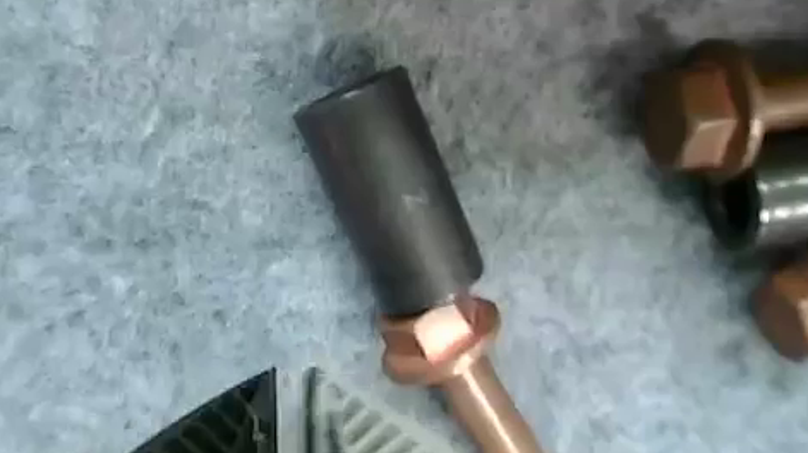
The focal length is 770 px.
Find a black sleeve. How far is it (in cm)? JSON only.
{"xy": [393, 194], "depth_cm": 11.4}
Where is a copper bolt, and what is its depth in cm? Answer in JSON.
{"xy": [496, 422], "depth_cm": 12.9}
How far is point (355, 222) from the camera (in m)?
0.118
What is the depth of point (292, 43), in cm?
12.3
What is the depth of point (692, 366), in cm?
13.7
